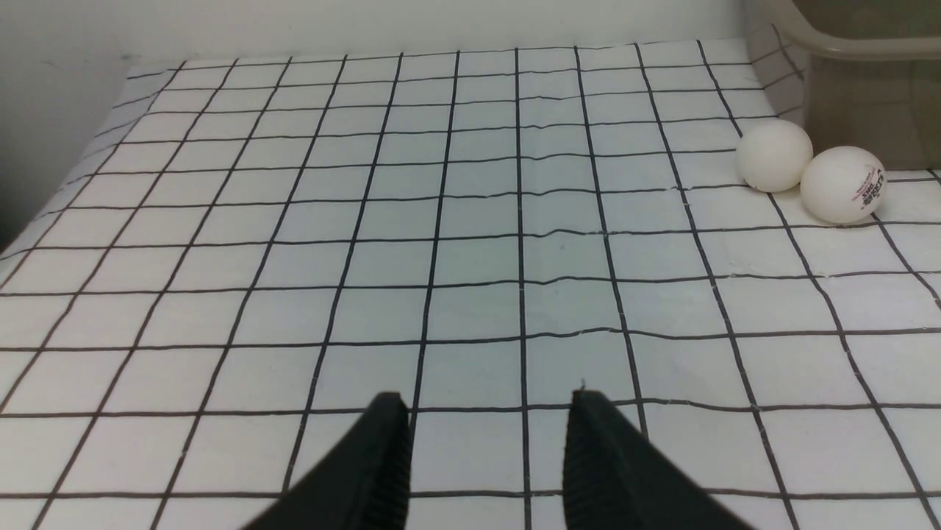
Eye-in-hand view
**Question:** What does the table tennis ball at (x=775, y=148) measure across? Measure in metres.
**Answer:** 0.038 meters

